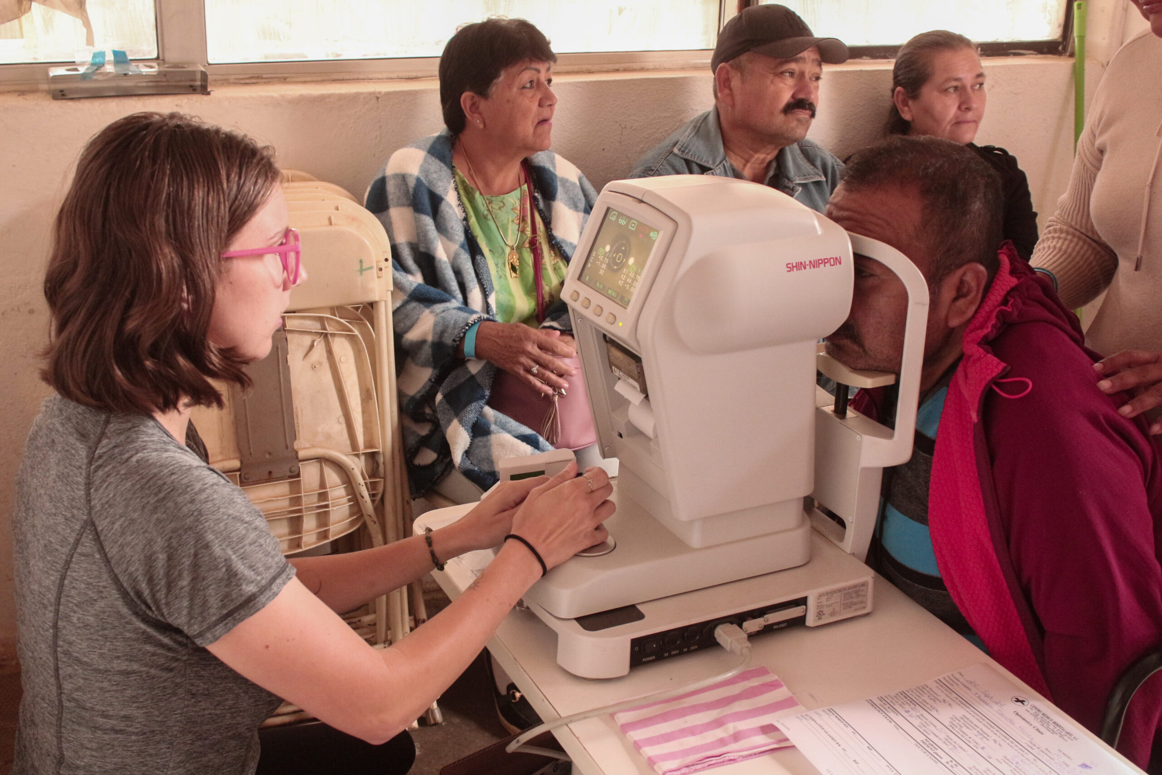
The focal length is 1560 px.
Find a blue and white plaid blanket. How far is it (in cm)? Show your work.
Location: (453, 307)
Opposite edges: (425, 491), (453, 140)
Apparent size = sqrt((453 - 425)**2 + (491 - 140)**2) = 352 px
True size ~ 54.3 cm
Distance = focal length * true size / apparent size = 1560 * 54.3 / 352 = 240.6 cm
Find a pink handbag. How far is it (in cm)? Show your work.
Location: (534, 403)
Opposite edges: (525, 166), (558, 447)
Apparent size = sqrt((558 - 525)**2 + (447 - 166)**2) = 283 px
True size ~ 43.5 cm
Distance = focal length * true size / apparent size = 1560 * 43.5 / 283 = 239.8 cm
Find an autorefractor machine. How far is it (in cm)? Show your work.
Location: (723, 420)
Opposite edges: (695, 649), (744, 183)
Apparent size = sqrt((744 - 695)**2 + (649 - 183)**2) = 469 px
True size ~ 49.3 cm
Distance = focal length * true size / apparent size = 1560 * 49.3 / 469 = 164.0 cm
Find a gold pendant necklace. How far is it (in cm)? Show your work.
Location: (489, 209)
Opposite edges: (463, 145), (519, 274)
Apparent size = sqrt((519 - 463)**2 + (274 - 145)**2) = 141 px
True size ~ 22.6 cm
Distance = focal length * true size / apparent size = 1560 * 22.6 / 141 = 250.0 cm
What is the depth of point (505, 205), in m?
2.529
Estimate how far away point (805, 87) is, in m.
2.732
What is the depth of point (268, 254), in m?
1.593
